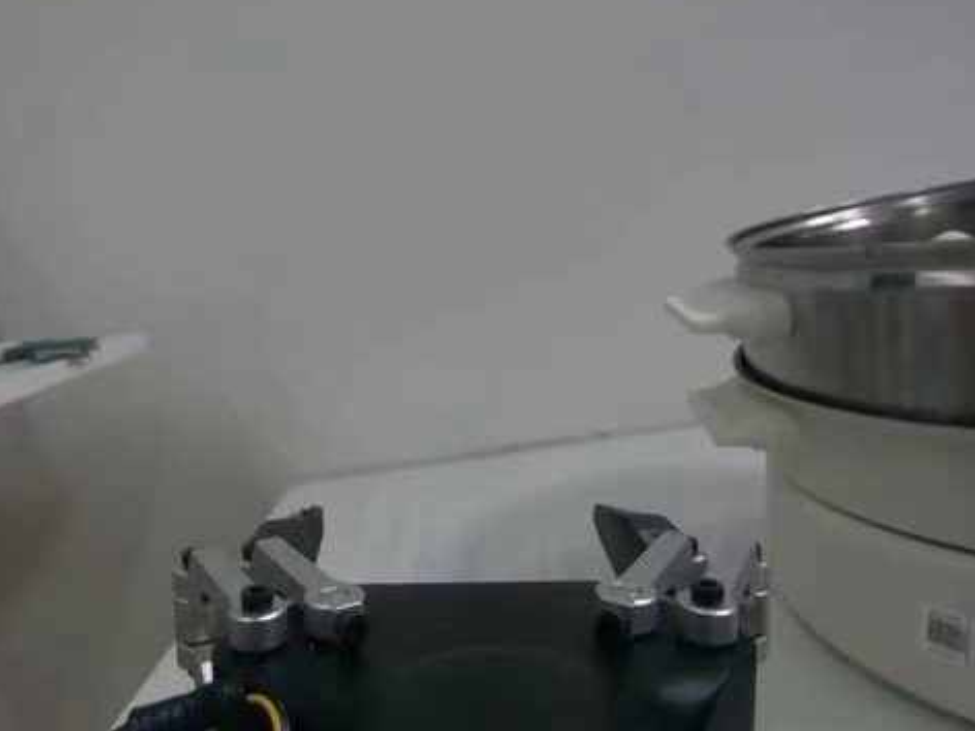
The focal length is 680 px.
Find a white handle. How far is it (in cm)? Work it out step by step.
Location: (734, 308)
Opposite edges: (668, 309), (788, 309)
Apparent span = 788 - 668 = 120 px
Physical span ≈ 5.9 cm
Distance = focal length × physical span / apparent span = 680 × 5.9 / 120 = 33.4 cm
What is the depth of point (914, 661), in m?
0.297
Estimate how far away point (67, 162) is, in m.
0.732
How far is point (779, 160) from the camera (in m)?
0.665
